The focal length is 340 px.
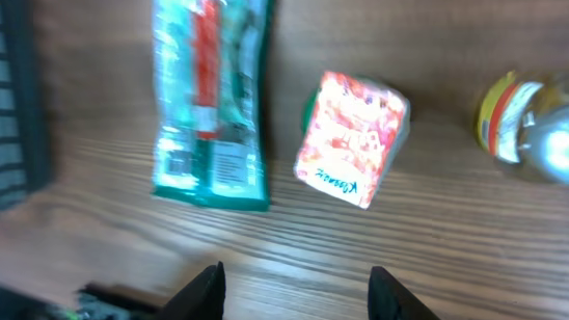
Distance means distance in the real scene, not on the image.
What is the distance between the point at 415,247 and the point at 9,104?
53.0 centimetres

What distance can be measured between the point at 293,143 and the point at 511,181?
0.641 ft

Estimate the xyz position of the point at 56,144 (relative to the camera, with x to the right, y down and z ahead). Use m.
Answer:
(-0.332, -0.022, 0.498)

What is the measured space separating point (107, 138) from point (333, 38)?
0.326 m

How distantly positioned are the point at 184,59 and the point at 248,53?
0.062 m

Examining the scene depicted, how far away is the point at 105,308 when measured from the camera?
0.484m

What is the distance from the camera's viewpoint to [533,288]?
27.8 centimetres

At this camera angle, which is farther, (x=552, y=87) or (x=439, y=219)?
(x=439, y=219)

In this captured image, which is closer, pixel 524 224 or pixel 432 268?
pixel 524 224

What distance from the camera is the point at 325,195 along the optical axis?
340 millimetres

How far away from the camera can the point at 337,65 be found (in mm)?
310

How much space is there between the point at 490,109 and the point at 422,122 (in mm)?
80

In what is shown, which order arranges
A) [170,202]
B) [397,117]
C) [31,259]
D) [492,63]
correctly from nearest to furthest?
1. [397,117]
2. [492,63]
3. [170,202]
4. [31,259]

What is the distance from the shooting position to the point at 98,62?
1.422 feet

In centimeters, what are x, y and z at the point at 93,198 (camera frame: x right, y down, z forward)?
(-27.3, 5.6, 48.9)

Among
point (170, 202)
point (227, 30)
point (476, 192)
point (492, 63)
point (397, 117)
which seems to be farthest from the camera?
point (170, 202)

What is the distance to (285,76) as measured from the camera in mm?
333

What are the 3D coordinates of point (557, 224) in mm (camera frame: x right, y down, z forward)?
(220, 52, 262)

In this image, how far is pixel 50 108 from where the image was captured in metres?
0.488

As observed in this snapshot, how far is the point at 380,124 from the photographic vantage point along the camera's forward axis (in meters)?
0.199

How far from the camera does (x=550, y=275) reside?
0.889ft

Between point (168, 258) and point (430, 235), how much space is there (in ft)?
1.077

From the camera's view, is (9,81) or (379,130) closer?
(379,130)
